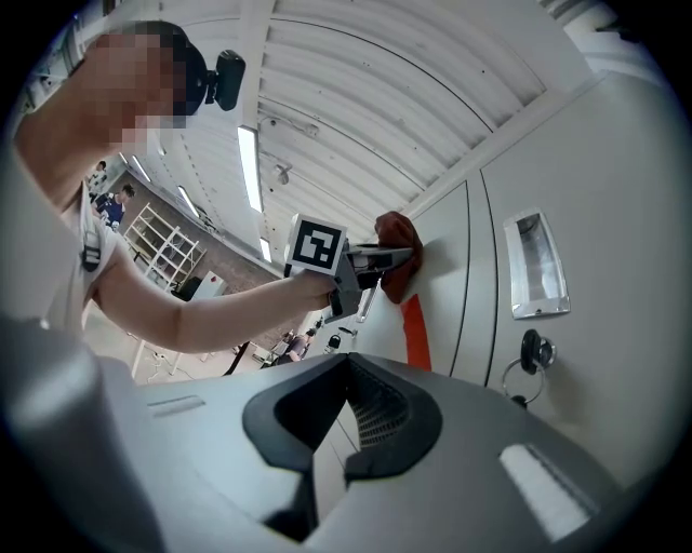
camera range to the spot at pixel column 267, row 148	149.3 cm
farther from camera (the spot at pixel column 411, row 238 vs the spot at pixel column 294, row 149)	the spot at pixel column 294, row 149
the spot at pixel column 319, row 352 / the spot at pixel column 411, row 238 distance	39.8 cm
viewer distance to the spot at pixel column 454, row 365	11.5 cm
